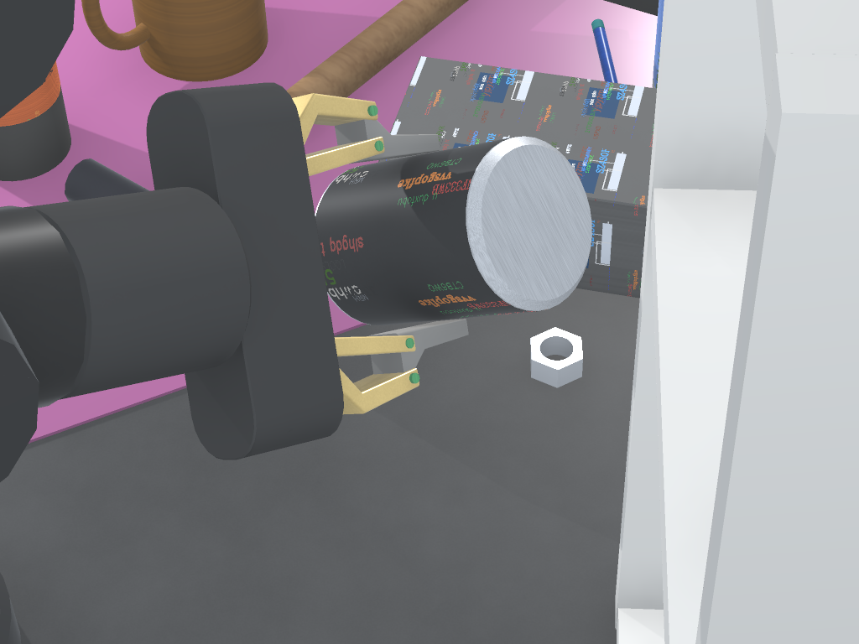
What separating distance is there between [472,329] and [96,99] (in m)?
0.288

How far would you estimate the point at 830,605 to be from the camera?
1.369 ft

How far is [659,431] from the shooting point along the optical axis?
0.614 metres

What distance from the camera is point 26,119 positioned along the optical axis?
106.1cm

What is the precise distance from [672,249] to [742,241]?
2.5 centimetres

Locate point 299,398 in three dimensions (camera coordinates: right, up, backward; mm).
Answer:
(-52, -30, -767)

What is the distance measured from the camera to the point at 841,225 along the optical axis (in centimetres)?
33.8

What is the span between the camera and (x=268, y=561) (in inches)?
35.47

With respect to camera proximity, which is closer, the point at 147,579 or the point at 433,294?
the point at 433,294

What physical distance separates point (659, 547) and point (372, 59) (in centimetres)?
41.1

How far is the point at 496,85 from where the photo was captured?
1.035 meters

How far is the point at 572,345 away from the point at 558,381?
0.020m

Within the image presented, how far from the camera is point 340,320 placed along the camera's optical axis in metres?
1.006

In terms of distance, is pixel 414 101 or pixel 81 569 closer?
pixel 81 569

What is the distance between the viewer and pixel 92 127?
1.119 meters

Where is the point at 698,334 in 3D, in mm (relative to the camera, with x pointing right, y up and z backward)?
(87, -4, -631)
